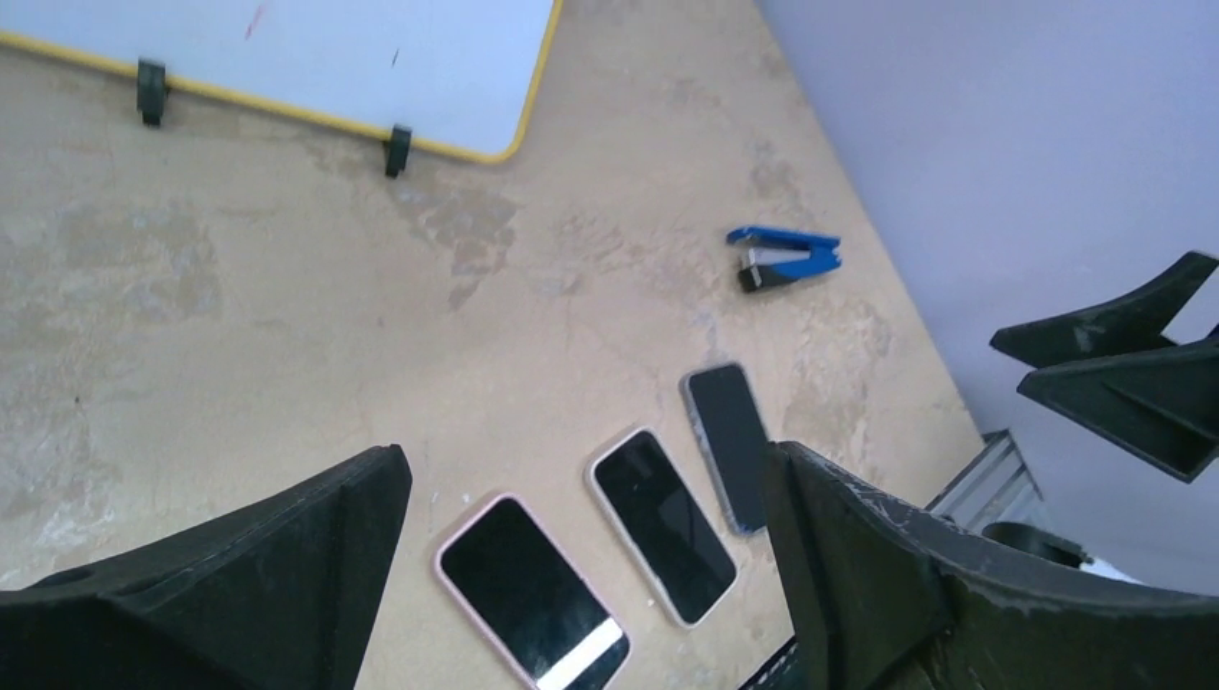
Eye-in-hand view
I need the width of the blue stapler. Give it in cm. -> 5.6 cm
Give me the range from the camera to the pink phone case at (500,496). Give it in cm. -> 42.6 cm
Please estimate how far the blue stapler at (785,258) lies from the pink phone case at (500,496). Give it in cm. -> 39.0 cm
